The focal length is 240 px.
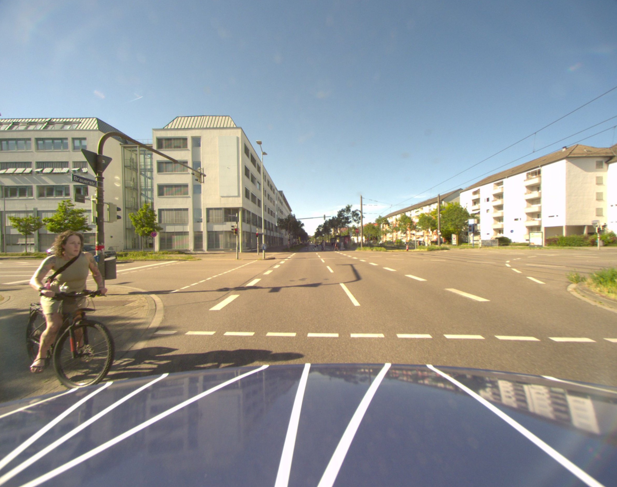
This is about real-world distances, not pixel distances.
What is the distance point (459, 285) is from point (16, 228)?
164 ft

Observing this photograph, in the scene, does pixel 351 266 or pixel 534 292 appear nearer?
pixel 534 292

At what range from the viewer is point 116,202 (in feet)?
126

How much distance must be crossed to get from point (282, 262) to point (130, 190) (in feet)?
126

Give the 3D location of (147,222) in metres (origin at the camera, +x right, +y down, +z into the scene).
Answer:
(-21.16, -2.66, 30.87)

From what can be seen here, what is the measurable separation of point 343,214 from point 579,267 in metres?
39.9

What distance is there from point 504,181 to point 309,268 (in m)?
61.2

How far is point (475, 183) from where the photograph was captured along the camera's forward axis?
6538 cm

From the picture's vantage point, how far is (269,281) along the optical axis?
32.5ft

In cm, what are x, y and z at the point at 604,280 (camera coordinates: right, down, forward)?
(728, 92, 586)

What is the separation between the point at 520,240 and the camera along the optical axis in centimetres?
4870

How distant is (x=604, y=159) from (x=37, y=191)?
90550mm

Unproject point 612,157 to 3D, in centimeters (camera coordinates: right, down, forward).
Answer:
(5024, -1423, 3954)

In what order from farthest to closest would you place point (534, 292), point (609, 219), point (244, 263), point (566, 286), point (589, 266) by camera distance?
point (609, 219)
point (244, 263)
point (589, 266)
point (566, 286)
point (534, 292)

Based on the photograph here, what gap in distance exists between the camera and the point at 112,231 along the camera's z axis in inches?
1470

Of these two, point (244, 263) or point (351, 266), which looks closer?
point (351, 266)

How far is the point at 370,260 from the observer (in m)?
19.0

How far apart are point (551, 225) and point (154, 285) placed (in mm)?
59498

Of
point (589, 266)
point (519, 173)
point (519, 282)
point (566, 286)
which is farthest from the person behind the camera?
point (519, 173)

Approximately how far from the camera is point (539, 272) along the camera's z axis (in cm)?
1069

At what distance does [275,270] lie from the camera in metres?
13.8

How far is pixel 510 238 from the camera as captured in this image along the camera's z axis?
166 ft

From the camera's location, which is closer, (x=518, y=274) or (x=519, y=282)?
(x=519, y=282)
